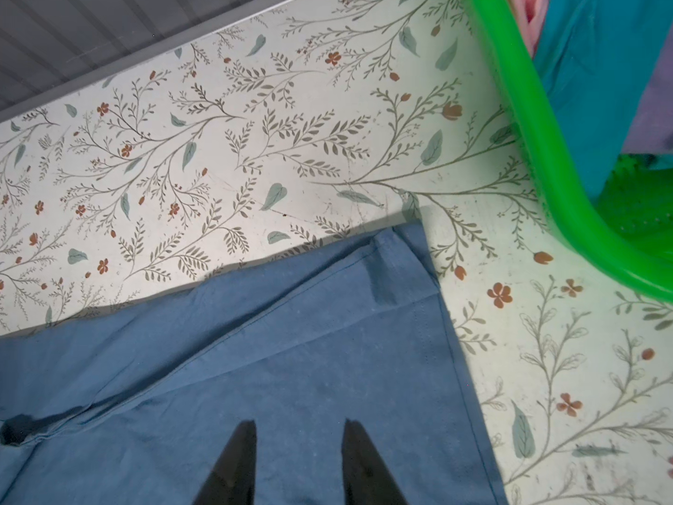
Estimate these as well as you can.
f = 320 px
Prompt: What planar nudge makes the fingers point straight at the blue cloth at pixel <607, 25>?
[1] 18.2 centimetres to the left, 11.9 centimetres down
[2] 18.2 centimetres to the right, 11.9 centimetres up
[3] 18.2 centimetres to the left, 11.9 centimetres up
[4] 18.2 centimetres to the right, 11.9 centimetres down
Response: [2]

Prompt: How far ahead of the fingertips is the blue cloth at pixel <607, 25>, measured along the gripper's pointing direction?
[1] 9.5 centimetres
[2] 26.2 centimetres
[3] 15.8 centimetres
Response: [3]

